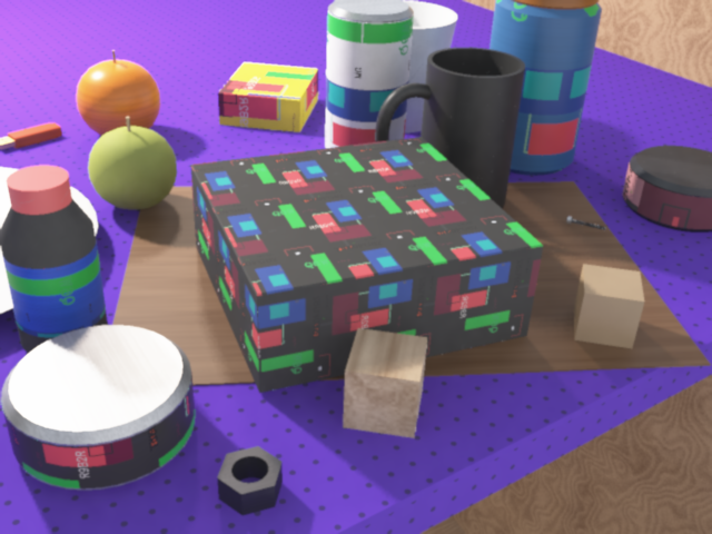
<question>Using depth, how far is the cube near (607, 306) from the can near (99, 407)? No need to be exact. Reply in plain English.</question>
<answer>11 inches or so.</answer>
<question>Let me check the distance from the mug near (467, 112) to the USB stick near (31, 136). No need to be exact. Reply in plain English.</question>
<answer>14 inches or so.</answer>
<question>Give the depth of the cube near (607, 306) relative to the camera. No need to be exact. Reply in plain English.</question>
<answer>Depth: 18 inches.</answer>
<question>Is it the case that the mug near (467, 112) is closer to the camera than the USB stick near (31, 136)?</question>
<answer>Yes.</answer>
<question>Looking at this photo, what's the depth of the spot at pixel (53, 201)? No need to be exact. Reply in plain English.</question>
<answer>The depth is 16 inches.</answer>
